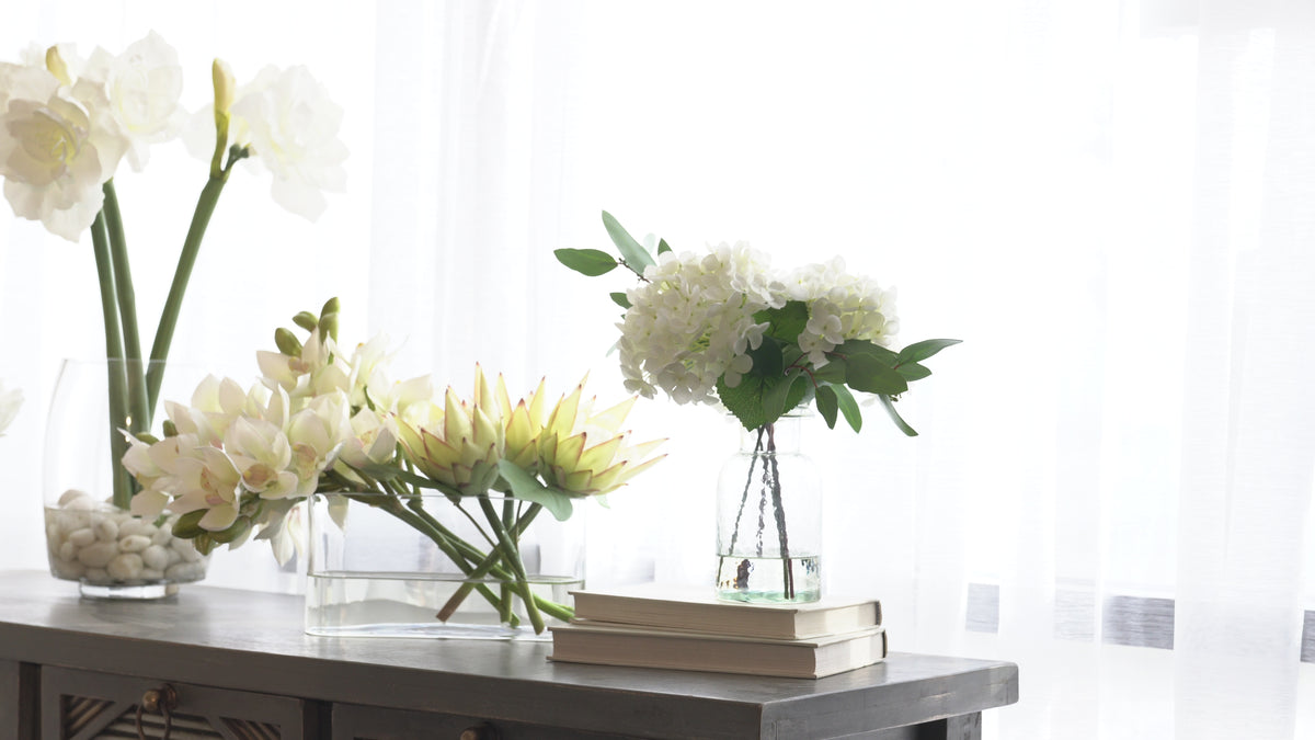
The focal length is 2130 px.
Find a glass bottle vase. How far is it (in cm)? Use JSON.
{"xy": [769, 519], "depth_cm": 170.3}
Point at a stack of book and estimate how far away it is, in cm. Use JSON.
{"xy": [719, 634], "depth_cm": 164.1}
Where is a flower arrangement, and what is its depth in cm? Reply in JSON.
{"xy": [380, 457], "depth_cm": 179.7}
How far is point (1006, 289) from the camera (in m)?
2.162
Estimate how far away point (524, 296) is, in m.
2.539
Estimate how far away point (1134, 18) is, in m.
2.115
